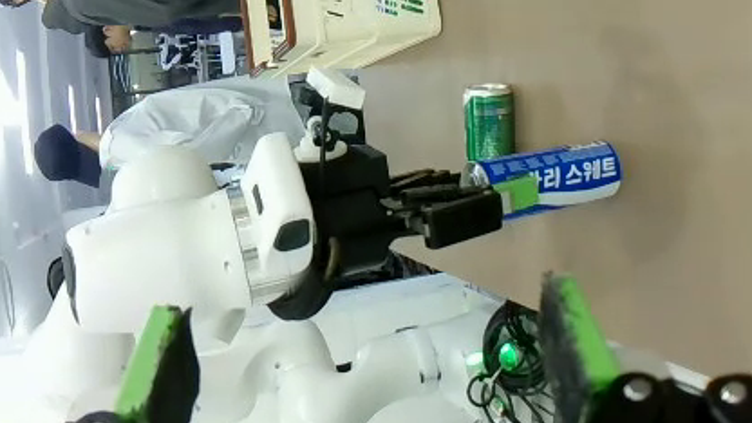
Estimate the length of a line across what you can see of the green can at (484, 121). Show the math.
Real size ≈ 5.3 cm
Endpoints: (464, 123), (515, 120)
Size in the image = sqrt((515 - 464)^2 + (123 - 120)^2) = 51 px
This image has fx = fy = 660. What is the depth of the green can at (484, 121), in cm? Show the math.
Distance from the camera = focal length * real size / size in the image = 660 * 5.3 / 51 = 68.6 cm
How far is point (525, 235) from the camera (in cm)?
69.2
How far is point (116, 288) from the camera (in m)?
0.41
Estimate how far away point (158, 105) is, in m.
1.91
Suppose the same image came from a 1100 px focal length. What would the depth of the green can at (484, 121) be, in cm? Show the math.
Distance from the camera = focal length * real size / size in the image = 1100 * 5.3 / 51 = 114.3 cm
